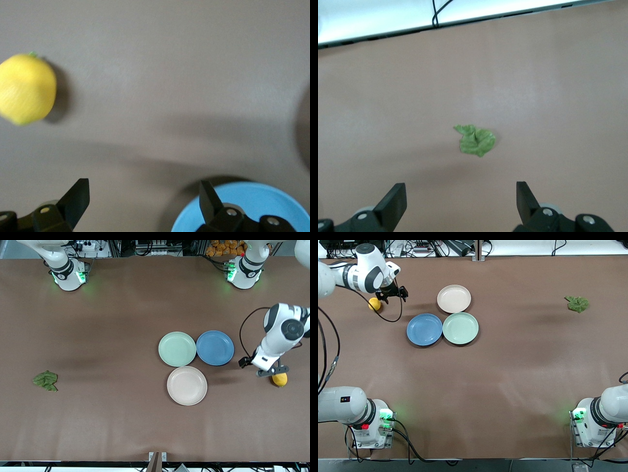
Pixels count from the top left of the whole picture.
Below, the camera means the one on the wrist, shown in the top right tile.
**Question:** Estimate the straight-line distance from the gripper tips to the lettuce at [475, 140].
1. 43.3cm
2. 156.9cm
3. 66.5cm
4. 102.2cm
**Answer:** 1.

